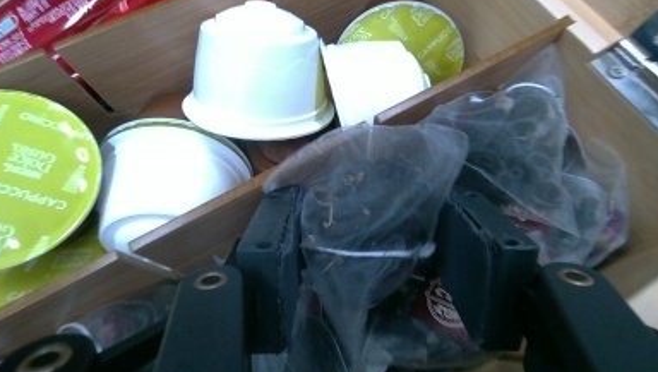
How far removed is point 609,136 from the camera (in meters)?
0.11

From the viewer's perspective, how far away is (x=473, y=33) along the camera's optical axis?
0.14 metres

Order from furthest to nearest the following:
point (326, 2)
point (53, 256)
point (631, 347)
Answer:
1. point (326, 2)
2. point (53, 256)
3. point (631, 347)

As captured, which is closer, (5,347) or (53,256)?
(5,347)

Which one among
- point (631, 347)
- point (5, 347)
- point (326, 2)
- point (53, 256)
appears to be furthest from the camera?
point (326, 2)

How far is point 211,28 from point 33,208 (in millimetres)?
72

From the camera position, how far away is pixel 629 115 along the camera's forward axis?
0.343 feet

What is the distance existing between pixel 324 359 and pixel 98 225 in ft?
0.27

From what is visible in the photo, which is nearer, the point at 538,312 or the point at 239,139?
the point at 538,312

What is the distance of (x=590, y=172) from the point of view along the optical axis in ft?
0.39

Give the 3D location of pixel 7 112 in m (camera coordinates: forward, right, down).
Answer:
(0.108, -0.092, -0.021)

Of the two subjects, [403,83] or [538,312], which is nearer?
[538,312]

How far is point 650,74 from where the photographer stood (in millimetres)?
104

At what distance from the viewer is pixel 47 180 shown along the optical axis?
10.5 centimetres

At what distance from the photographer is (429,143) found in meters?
0.08

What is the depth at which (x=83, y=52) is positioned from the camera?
0.12 metres

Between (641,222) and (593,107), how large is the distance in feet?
0.13

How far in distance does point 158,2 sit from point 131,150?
0.05 m

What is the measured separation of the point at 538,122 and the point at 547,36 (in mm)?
29

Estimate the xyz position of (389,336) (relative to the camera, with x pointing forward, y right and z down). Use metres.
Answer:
(0.090, 0.015, 0.037)

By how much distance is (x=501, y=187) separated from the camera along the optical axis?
101mm

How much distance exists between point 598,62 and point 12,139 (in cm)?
17.0

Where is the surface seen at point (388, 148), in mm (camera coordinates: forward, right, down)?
(83, 13, -8)
